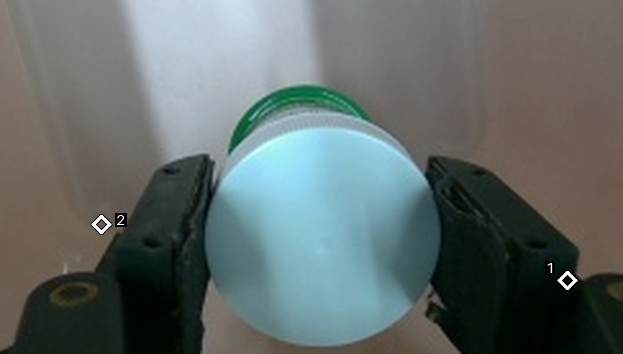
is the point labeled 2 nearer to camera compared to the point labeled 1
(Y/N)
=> N.
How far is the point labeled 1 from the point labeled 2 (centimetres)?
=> 15.0 centimeters.
